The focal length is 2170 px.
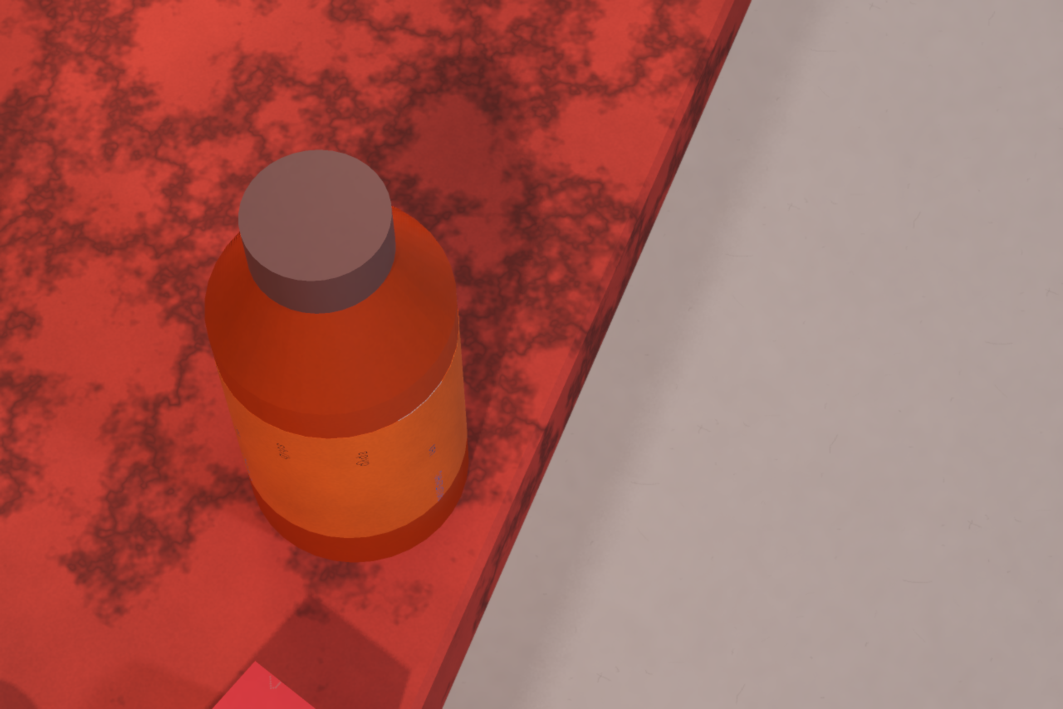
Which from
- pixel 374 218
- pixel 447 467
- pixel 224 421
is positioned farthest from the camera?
pixel 224 421

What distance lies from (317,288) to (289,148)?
154 mm

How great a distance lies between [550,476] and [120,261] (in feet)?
2.925

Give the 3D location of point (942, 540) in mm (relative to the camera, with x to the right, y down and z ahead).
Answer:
(266, 120, 1407)

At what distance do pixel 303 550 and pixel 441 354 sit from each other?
0.087m

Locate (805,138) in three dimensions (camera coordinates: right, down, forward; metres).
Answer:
(0.195, -0.154, 1.552)

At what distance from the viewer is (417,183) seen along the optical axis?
0.562 metres

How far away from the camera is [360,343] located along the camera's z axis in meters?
0.436

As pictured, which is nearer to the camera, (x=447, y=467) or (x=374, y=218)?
(x=374, y=218)

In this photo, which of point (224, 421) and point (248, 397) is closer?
point (248, 397)

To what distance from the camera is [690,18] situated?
1.923 ft

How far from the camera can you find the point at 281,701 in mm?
460

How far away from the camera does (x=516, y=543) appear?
1407 mm

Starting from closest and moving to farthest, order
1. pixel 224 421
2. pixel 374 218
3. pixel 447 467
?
pixel 374 218 → pixel 447 467 → pixel 224 421

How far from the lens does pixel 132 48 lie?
58.3 cm

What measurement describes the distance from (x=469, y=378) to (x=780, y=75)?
1080 millimetres

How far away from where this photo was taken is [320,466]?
0.466 m

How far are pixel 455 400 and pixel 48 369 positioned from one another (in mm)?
119

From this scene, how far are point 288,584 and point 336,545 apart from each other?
0.64 inches

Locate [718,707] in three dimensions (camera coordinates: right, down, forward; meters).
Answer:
(0.117, 0.220, 1.355)

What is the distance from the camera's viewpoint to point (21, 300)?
0.547m

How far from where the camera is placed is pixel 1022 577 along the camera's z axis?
139.4 cm

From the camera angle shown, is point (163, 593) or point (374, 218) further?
point (163, 593)
